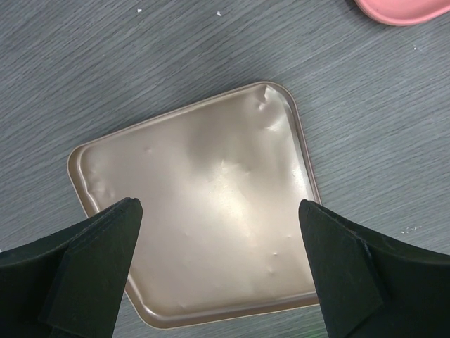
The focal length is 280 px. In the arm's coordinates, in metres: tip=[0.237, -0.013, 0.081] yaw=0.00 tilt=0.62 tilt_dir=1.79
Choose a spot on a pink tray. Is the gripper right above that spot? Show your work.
Pink tray: pixel (391, 12)
Where the gripper would land: (233, 171)
Offset right in the picture: about 0.096 m
Offset up in the picture: about 0.106 m
Picture right, in the arm's axes = (cos(yaw), sin(yaw)) = (cos(0.00), sin(0.00)) = (1.000, 0.000)
Picture up, in the arm's axes = (-sin(yaw), cos(yaw)) = (0.000, 1.000)
Move = offset right * picture right + offset up * picture up = 0.096 * (1.000, 0.000) + 0.106 * (0.000, 1.000) = (0.096, 0.106) m
Goal = tip + move = (0.237, -0.013) + (0.096, 0.106) = (0.333, 0.093) m
Distance to move = sqrt(0.096^2 + 0.106^2) = 0.143 m
Lined up (within 0.02 m)? 0.143 >= 0.02, so no
